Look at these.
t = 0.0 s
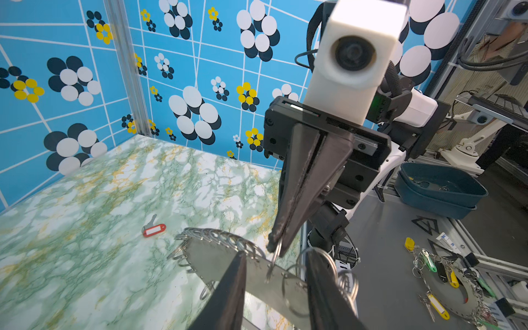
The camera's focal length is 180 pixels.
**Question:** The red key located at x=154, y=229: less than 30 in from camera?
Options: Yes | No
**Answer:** Yes

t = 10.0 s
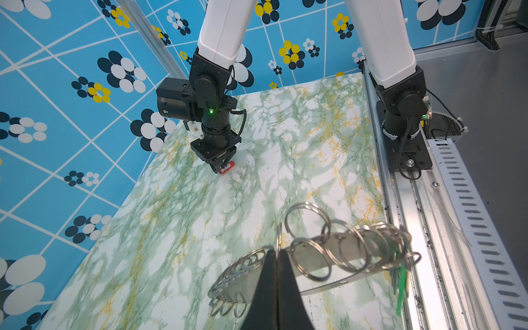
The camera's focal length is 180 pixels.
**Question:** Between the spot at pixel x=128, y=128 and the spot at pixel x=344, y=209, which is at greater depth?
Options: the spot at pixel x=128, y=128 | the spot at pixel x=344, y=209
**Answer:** the spot at pixel x=128, y=128

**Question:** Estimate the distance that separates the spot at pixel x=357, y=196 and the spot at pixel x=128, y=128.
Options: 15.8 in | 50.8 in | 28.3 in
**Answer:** 28.3 in

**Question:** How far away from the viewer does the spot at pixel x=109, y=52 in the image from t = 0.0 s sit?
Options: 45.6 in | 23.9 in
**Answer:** 23.9 in

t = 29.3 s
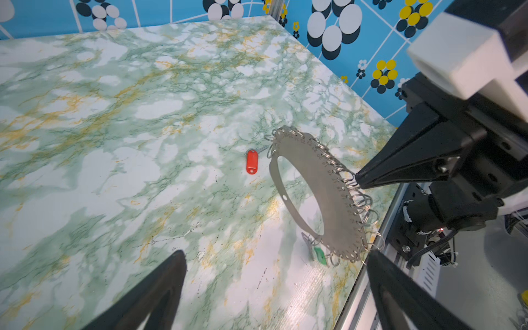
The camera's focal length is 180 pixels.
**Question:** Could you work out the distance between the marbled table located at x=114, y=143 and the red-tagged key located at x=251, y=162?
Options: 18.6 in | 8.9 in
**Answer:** 8.9 in

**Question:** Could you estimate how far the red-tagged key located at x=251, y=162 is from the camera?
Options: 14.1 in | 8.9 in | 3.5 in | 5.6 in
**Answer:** 14.1 in

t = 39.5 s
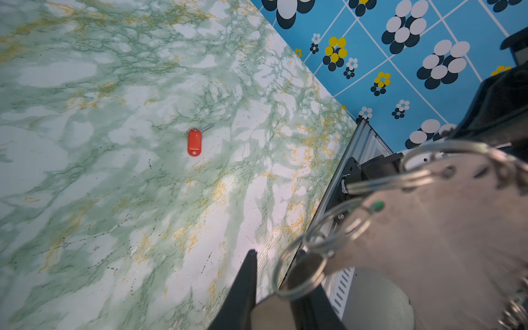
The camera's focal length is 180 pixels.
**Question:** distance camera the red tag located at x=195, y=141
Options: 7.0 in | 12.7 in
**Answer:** 12.7 in

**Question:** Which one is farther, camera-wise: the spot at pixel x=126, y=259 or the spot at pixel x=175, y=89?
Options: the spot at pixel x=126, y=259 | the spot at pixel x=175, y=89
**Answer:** the spot at pixel x=175, y=89

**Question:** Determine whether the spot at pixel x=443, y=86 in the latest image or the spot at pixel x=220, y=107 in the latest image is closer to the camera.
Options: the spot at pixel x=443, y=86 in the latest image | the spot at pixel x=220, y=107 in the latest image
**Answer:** the spot at pixel x=220, y=107 in the latest image

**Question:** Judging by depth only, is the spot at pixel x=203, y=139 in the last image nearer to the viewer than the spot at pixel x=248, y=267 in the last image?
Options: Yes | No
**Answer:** No

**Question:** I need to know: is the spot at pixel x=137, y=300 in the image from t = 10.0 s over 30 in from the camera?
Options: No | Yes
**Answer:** No

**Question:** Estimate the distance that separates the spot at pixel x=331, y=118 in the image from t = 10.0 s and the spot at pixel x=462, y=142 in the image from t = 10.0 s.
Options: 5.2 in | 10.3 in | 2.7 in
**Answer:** 10.3 in

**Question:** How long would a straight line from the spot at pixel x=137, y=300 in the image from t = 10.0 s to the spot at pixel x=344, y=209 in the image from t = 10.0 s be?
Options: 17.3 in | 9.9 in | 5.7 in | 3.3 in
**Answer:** 17.3 in

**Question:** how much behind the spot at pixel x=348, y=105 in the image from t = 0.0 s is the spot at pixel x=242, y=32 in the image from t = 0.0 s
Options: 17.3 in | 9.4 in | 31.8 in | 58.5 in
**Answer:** 17.3 in

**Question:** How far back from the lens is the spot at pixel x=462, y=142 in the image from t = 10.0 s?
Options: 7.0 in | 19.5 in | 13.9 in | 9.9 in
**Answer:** 13.9 in

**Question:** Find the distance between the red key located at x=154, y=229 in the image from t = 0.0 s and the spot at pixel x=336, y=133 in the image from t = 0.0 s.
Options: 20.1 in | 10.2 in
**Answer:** 20.1 in

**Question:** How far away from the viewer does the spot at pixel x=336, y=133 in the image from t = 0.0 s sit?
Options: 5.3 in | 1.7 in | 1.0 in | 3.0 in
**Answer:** 5.3 in

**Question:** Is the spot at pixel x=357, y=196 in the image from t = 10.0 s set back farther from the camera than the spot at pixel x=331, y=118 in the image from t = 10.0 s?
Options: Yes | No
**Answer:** No

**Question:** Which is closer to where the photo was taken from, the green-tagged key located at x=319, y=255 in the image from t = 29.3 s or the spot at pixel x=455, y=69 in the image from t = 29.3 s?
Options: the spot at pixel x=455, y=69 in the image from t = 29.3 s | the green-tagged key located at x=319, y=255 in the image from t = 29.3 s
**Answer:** the spot at pixel x=455, y=69 in the image from t = 29.3 s

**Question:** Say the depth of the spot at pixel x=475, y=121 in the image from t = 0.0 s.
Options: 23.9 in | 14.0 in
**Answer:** 23.9 in

